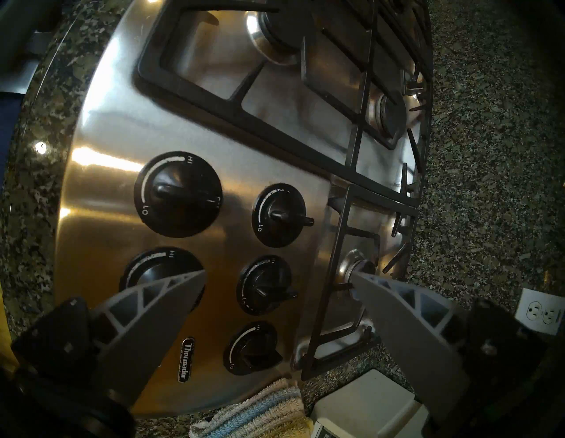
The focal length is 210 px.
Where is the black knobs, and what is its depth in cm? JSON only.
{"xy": [177, 195], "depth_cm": 14.2}
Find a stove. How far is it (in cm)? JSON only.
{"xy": [121, 121], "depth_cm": 13.6}
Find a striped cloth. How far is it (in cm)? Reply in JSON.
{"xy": [250, 413], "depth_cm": 21.2}
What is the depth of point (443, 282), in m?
0.394
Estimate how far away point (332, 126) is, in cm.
28.5
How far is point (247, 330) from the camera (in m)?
0.220
